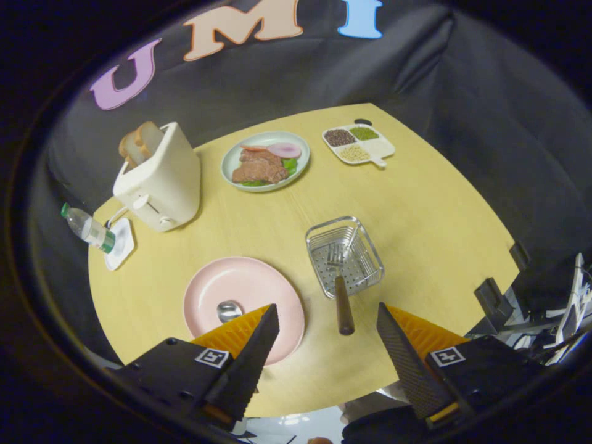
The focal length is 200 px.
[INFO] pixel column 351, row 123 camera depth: 21 in
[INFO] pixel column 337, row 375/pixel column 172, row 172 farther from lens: Pixel column 172, row 172
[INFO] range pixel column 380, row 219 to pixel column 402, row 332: 12 in
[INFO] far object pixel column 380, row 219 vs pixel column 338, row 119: Pixel column 338, row 119
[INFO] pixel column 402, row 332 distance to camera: 3 in
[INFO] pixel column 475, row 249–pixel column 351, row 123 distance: 21 in
